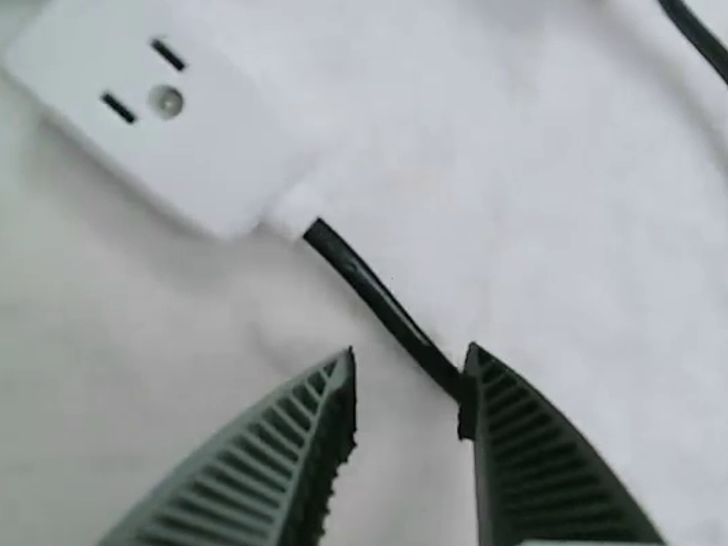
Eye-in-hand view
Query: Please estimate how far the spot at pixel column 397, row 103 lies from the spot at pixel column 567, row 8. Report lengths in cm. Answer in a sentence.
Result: I'd say 4.3 cm.
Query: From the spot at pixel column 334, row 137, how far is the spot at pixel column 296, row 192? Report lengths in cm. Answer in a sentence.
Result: It comes to 2.1 cm.
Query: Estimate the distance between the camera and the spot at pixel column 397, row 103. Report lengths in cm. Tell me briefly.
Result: Roughly 13.2 cm from the viewpoint.
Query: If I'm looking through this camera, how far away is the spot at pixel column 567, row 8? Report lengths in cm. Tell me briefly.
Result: About 13.2 cm.
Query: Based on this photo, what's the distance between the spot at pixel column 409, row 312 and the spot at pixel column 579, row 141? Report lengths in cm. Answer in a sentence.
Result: They're about 5.3 cm apart.
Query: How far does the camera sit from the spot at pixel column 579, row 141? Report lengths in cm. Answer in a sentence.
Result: I'd estimate 13.4 cm.
